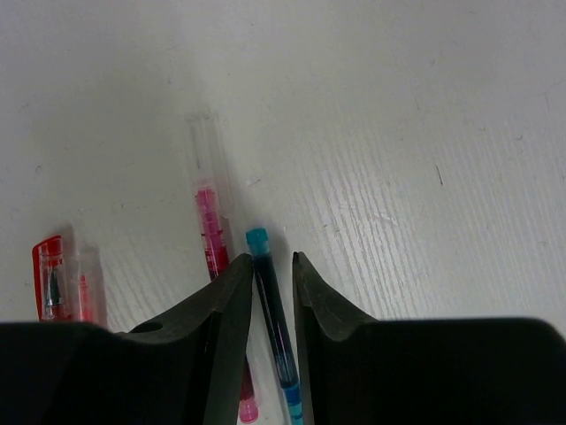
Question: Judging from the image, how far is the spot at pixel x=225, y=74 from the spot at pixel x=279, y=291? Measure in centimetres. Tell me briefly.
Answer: About 9.9 cm, straight-line.

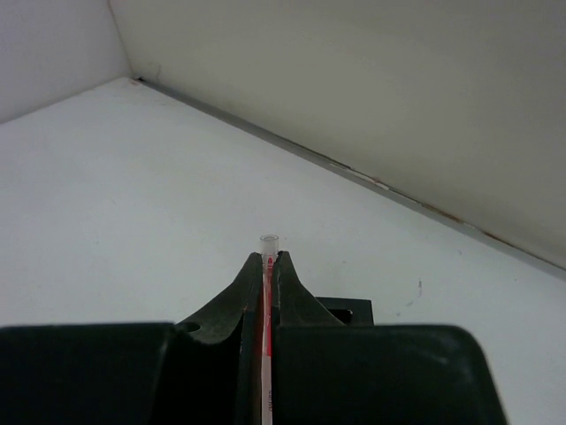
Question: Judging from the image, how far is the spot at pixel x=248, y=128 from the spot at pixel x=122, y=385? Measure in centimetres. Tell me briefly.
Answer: About 68.2 cm, straight-line.

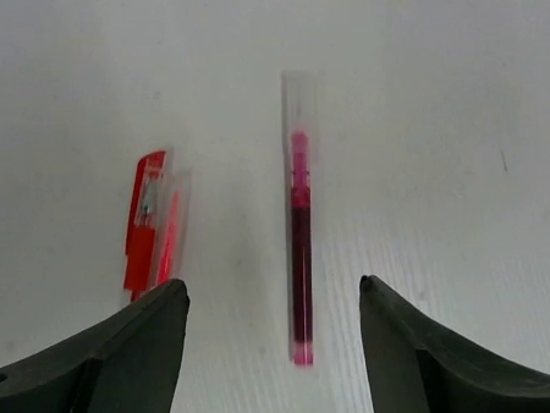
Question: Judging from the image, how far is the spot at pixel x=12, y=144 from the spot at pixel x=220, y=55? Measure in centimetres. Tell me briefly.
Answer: About 10.7 cm, straight-line.

